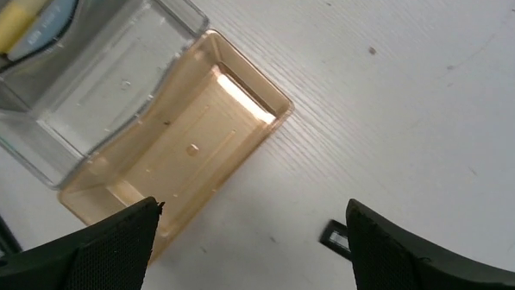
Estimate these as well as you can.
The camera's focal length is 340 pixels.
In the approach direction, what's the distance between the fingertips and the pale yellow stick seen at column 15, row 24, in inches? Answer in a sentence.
Along the tool axis, the pale yellow stick seen at column 15, row 24 sits beyond the tool tip by 6.8in.
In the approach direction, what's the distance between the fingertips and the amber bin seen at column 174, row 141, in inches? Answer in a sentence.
The forward distance from the fingertips along the approach axis to the amber bin seen at column 174, row 141 is 4.8in.
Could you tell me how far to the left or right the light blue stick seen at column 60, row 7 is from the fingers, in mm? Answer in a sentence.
The left/right displacement of the light blue stick seen at column 60, row 7 relative to the tool tip is 159mm left.
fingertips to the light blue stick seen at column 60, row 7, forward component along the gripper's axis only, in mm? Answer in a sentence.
In the pointing direction, the distance still to close between the jaws and the light blue stick seen at column 60, row 7 is 187mm.
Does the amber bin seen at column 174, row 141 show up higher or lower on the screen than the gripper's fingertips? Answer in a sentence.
In the photo, the amber bin seen at column 174, row 141 appears higher than the gripper's fingertips.
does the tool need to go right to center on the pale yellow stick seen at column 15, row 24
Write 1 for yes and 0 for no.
0
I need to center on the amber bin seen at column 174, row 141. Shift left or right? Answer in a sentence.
Relative to my fingers, the amber bin seen at column 174, row 141 is on my left.
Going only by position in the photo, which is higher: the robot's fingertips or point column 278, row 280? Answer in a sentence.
The robot's fingertips are higher in the photo.
